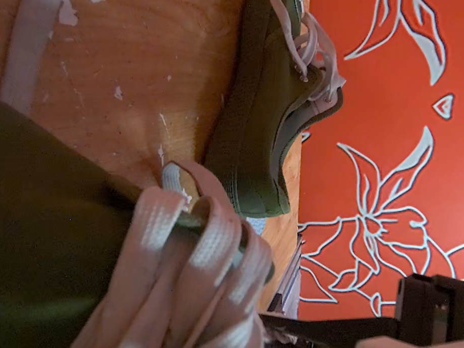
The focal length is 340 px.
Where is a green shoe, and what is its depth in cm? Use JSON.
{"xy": [285, 91], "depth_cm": 28.3}
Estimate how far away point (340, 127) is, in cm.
71.7
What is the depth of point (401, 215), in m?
0.70
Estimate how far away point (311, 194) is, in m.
0.77
